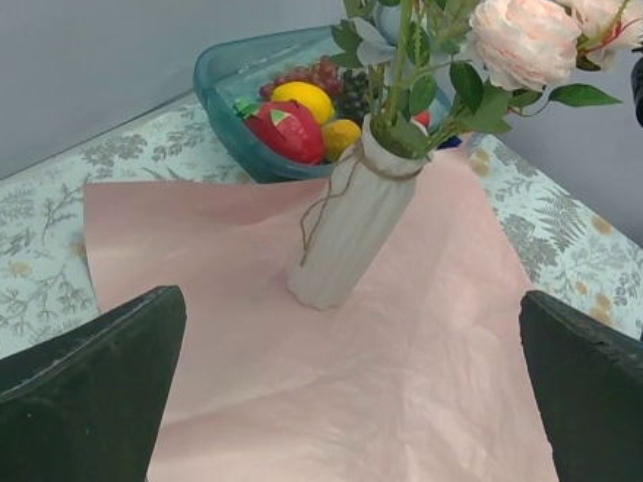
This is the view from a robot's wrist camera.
Input: Give me the depth of the spot at pixel x=330, y=330. No need to be exact.
Output: 65 centimetres
Input: Checking: how far is the spot at pixel x=583, y=50 from my camera right now? No need to be exact.
Output: 39 centimetres
Input: What is the distance between the spot at pixel x=317, y=443 and the spot at pixel x=18, y=251, measured point to point? No need to be exact.
Output: 35 centimetres
Input: the camera and the spot at pixel x=482, y=269 more than 200 centimetres apart? Return a boolean.
Output: false
Input: Give me the direct distance from the spot at pixel x=330, y=330 to the spot at pixel x=482, y=269. No need to be exact.
Output: 26 centimetres
Input: Range to the spot at pixel x=484, y=335? No need to be exact.
Output: 72 centimetres
Input: what's the real distance the spot at pixel x=627, y=349 to the spot at pixel x=583, y=50
No need to be exact.
Output: 35 centimetres
